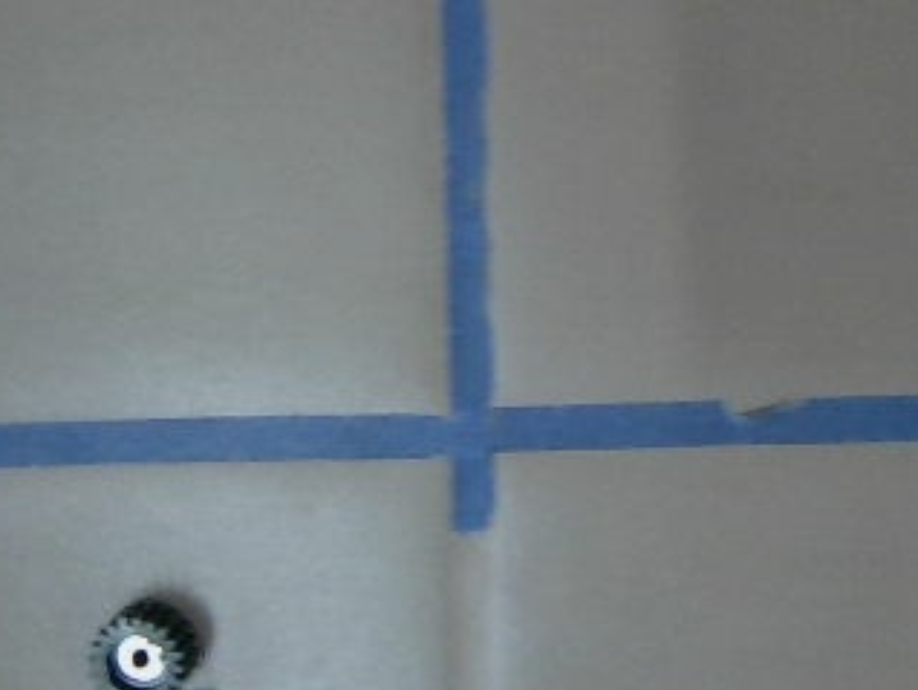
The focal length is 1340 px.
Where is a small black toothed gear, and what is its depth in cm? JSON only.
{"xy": [148, 648], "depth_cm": 29.9}
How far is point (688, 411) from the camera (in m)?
0.291
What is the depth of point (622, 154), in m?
0.287
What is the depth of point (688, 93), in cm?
28.5
